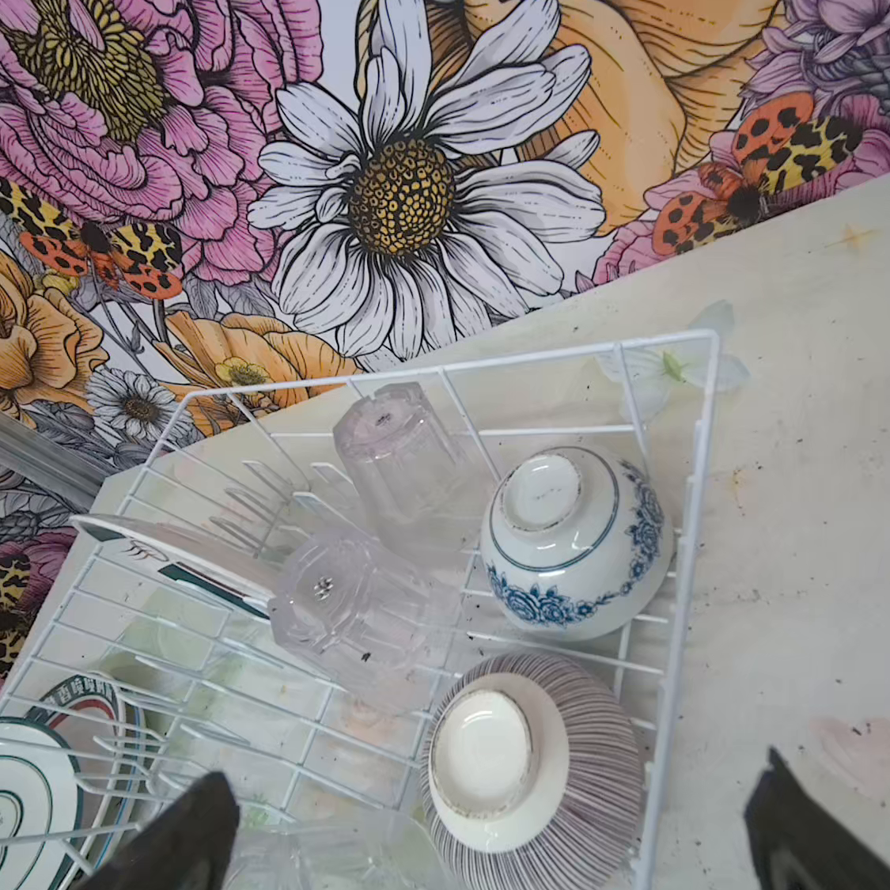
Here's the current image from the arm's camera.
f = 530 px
Question: Determine whether the gripper is lined up with the blue-patterned bowl at (577, 544) to a tolerance of 3.8 centimeters. Yes or no?
Answer: No

Question: How far are the pincers' tips from the grey-striped bowl at (535, 778), in cm?
Answer: ~13.8 centimeters

Question: How far should the end effector advance along its axis to be level with the blue-patterned bowl at (577, 544), in cm?
Answer: ~16.7 centimeters

